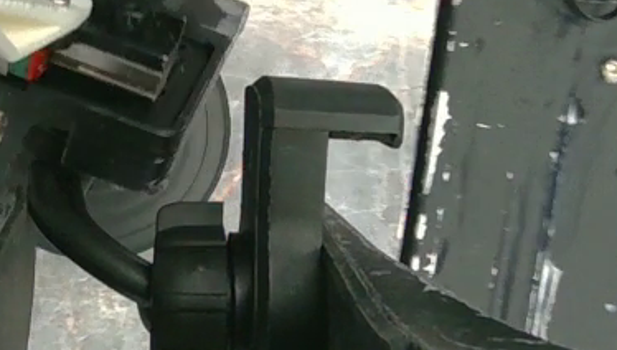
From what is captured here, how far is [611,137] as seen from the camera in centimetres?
35.1

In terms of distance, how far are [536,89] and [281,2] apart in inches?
4.85

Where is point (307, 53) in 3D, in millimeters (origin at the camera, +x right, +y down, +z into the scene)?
(-1, -54, 316)

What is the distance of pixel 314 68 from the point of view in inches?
12.50

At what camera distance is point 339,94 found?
0.403ft

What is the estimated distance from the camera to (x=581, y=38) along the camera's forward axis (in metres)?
0.342

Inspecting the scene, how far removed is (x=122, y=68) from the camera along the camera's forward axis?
0.480ft

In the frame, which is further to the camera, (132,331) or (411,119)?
(411,119)

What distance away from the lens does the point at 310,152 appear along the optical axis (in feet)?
0.386

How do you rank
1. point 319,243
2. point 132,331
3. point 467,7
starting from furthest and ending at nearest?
point 467,7 → point 132,331 → point 319,243

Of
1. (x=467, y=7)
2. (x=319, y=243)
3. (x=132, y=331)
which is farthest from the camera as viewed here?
(x=467, y=7)

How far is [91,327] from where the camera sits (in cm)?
9.1

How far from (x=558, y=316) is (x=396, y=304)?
0.288 meters

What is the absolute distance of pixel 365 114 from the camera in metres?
0.123

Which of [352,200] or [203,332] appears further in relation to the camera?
[352,200]

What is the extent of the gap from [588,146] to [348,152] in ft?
0.363

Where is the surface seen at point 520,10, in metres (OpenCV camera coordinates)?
(0.093, -0.074, 0.335)

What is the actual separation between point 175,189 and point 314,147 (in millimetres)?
193

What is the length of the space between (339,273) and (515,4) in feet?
0.862

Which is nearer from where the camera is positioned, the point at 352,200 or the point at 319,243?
the point at 319,243

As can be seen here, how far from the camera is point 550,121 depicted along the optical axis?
0.344m

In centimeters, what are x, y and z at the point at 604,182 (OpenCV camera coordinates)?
(13.3, 0.2, 35.3)

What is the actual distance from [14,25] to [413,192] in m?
0.242
